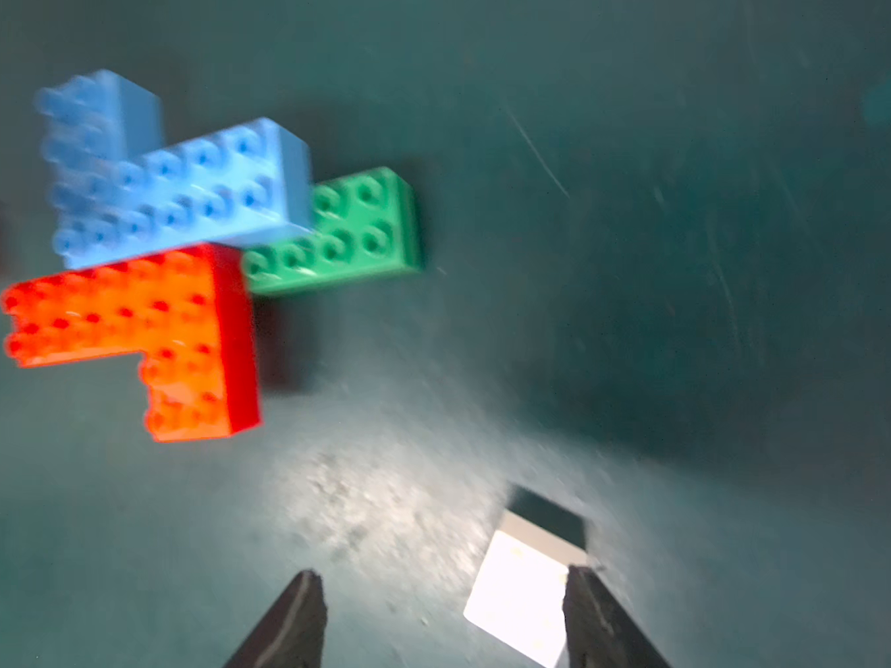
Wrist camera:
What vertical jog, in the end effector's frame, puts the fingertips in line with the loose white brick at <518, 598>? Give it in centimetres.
The up/down offset of the loose white brick at <518, 598> from the tool axis, in the gripper's frame, is 4.9 cm down.
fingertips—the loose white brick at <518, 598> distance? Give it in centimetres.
The straight-line distance between the gripper tips and the loose white brick at <518, 598> is 6.8 cm.
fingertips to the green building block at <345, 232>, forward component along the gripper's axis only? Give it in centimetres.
Depth-wise, along the approach, the green building block at <345, 232> lies in front of the fingers by 9.8 cm.
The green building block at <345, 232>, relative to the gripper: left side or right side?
From the hand's current position, the green building block at <345, 232> is to the left.
